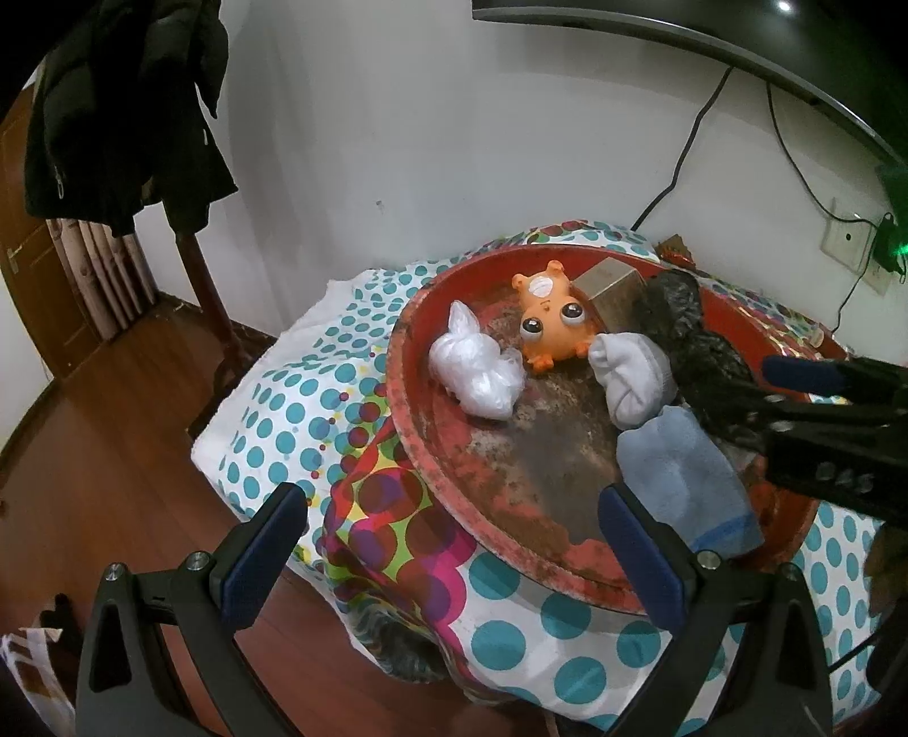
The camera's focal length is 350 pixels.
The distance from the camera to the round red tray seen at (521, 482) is 184 millimetres.
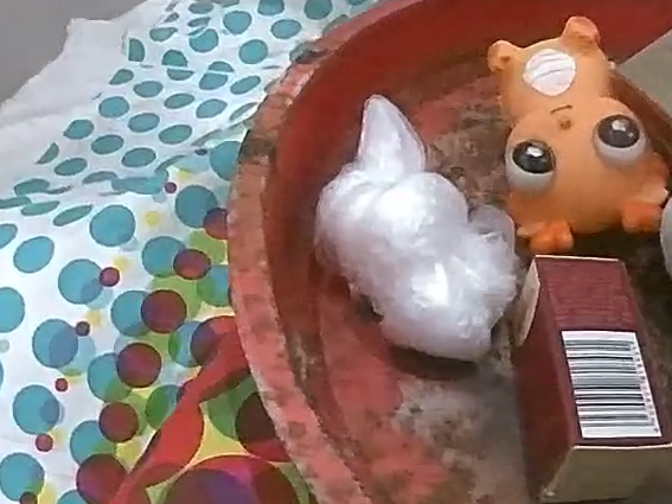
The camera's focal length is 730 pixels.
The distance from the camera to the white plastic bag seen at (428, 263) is 194 millimetres.
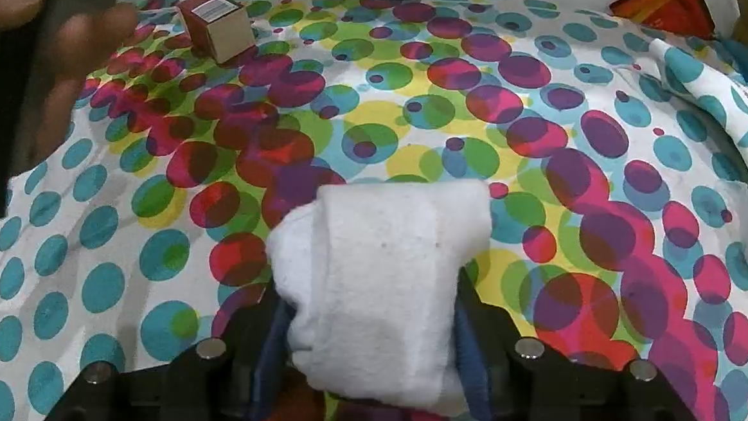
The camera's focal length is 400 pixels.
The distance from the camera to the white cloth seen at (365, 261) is 92 millimetres.
